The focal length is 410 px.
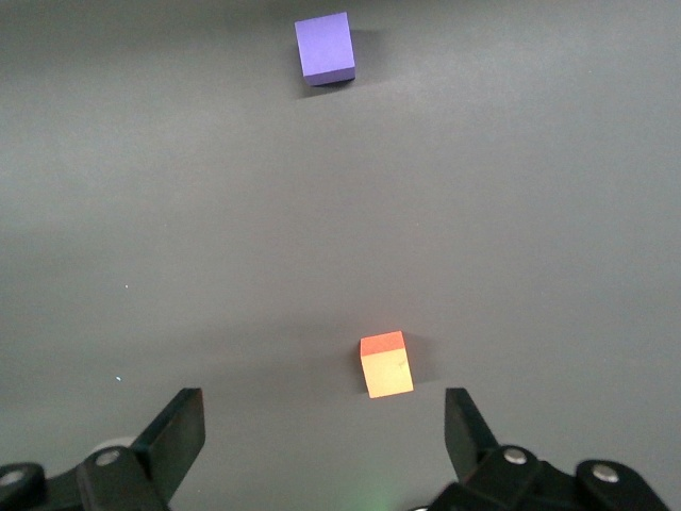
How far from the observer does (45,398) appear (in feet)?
2.135

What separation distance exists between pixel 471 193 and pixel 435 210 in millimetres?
53

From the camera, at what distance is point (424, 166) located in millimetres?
552

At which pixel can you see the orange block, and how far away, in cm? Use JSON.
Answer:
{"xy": [385, 363], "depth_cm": 55.2}

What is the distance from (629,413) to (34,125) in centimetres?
95.3

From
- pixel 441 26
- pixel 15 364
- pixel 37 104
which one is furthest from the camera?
pixel 15 364

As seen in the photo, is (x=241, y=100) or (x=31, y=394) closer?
(x=241, y=100)

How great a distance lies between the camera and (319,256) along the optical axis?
1.915 ft

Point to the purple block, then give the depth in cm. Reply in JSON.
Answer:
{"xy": [326, 47], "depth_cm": 47.5}

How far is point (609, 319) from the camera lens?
0.585m

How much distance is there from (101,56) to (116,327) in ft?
1.250

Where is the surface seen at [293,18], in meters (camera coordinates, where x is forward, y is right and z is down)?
(0.521, -0.064, -0.304)

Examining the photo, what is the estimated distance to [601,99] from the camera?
525 mm

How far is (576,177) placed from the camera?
546 millimetres

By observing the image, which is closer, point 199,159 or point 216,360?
point 199,159

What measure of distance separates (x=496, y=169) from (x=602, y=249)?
7.39 inches

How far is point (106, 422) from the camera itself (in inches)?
25.78

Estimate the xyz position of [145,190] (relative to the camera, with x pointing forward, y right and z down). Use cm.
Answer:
(57.4, -27.8, -9.4)

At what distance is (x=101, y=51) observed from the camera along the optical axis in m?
0.539
